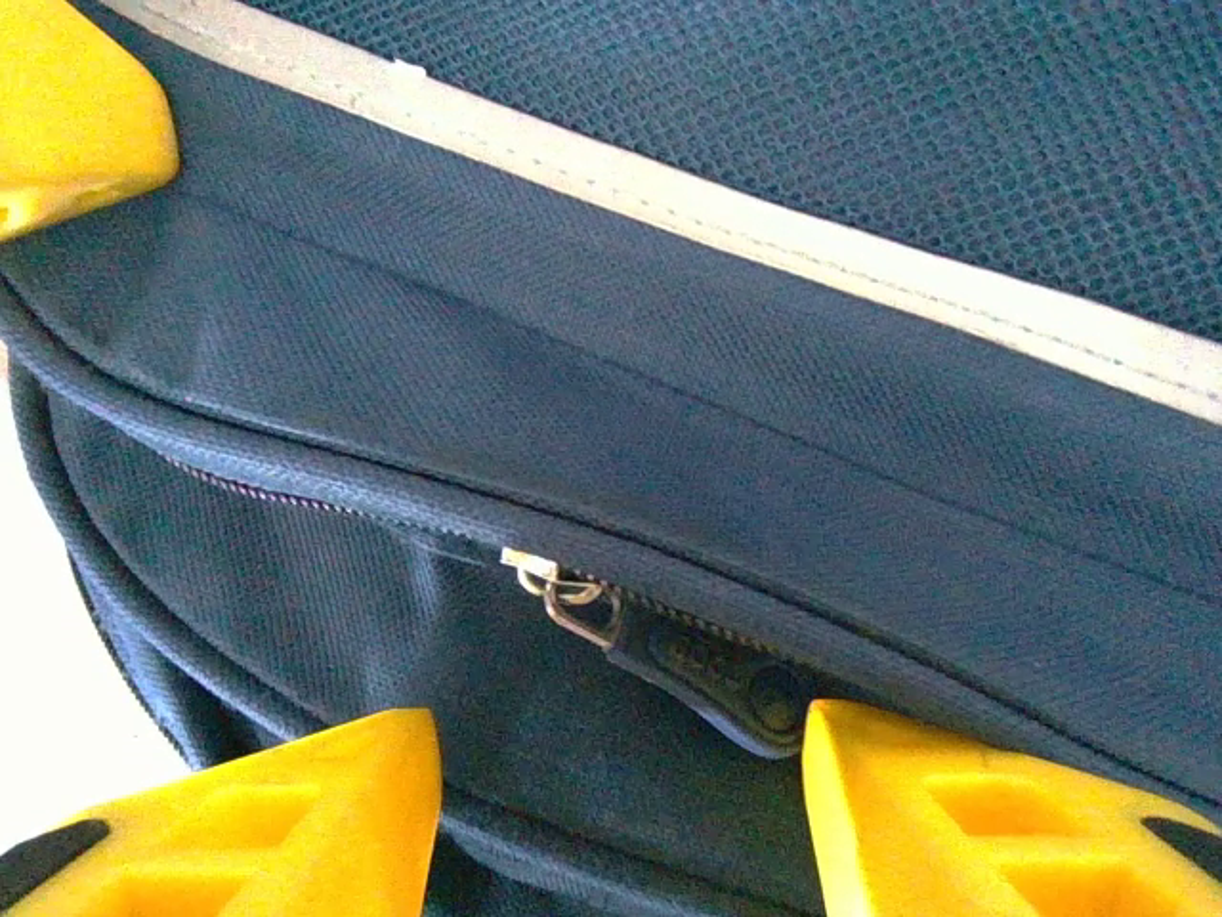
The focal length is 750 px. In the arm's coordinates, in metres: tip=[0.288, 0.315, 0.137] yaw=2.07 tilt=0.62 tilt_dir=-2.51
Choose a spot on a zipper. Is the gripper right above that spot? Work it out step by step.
Zipper: pixel (749, 688)
Where the gripper would land: (629, 724)
Offset right in the picture ≈ 0.015 m
Offset up in the picture ≈ 0.008 m
Picture right, in the arm's axes = (cos(yaw), sin(yaw)) = (cos(2.07), sin(2.07)) = (-0.479, 0.878)
Picture up, in the arm's axes = (-sin(yaw), cos(yaw)) = (-0.878, -0.479)
Move = offset right × picture right + offset up × picture up = 0.015 × (-0.479, 0.878) + 0.008 × (-0.878, -0.479) = (-0.014, 0.009) m
New position = tip + move = (0.288, 0.315) + (-0.014, 0.009) = (0.274, 0.324) m
Length of the move = √((-0.014)² + 0.009²) = 0.017 m
Lined up (within 0.02 m)? 0.017 < 0.02, so yes
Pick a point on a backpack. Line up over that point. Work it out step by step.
Backpack: pixel (409, 434)
Where the gripper would land: (629, 724)
Offset right in the picture ≈ -0.021 m
Offset up in the picture ≈ 0.037 m
Picture right, in the arm's axes = (cos(yaw), sin(yaw)) = (cos(2.07), sin(2.07)) = (-0.479, 0.878)
Picture up, in the arm's axes = (-sin(yaw), cos(yaw)) = (-0.878, -0.479)
Move = offset right × picture right + offset up × picture up = -0.021 × (-0.479, 0.878) + 0.037 × (-0.878, -0.479) = (-0.022, -0.036) m
New position = tip + move = (0.288, 0.315) + (-0.022, -0.036) = (0.266, 0.279) m
Length of the move = √((-0.022)² + (-0.036)²) = 0.042 m
Lined up already (within 0.02 m)? 0.042 ≥ 0.02, so no
